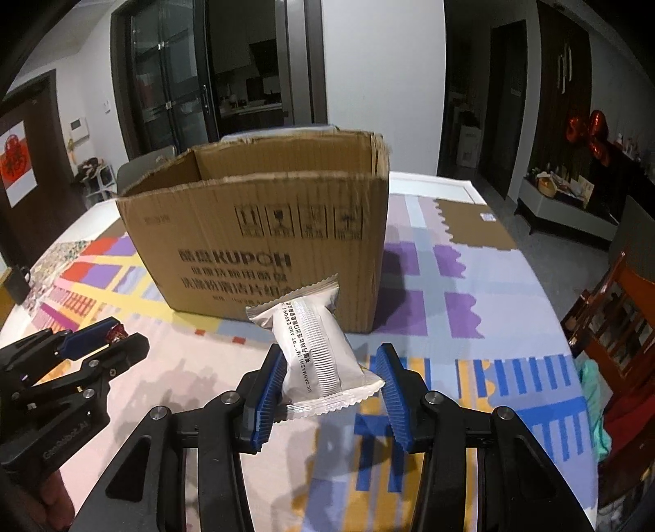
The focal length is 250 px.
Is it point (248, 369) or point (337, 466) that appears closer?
point (337, 466)

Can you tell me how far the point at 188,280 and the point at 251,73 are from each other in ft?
12.745

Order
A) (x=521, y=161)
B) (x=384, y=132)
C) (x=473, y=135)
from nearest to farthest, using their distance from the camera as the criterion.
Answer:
(x=384, y=132) < (x=521, y=161) < (x=473, y=135)

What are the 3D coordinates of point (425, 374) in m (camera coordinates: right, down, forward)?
(0.081, 0.080, 0.198)

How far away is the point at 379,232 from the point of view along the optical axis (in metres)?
0.153

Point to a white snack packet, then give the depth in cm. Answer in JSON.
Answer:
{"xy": [315, 348], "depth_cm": 9.8}

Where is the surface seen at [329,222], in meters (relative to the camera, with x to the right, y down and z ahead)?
(-0.001, -0.036, 0.149)

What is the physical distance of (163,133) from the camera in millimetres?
1297

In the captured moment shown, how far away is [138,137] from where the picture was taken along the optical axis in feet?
4.211

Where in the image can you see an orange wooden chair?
[614, 319]

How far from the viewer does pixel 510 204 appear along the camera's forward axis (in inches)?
79.24

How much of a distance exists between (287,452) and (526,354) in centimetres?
24.4

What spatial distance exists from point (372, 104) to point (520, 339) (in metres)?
1.235

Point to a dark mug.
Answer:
[16,282]

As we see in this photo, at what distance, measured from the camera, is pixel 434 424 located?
6.3cm

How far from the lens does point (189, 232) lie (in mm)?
169

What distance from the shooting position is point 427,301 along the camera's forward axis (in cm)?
25.8

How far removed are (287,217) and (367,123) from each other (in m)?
1.228

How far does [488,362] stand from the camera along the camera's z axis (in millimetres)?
198

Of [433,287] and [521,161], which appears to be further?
[521,161]
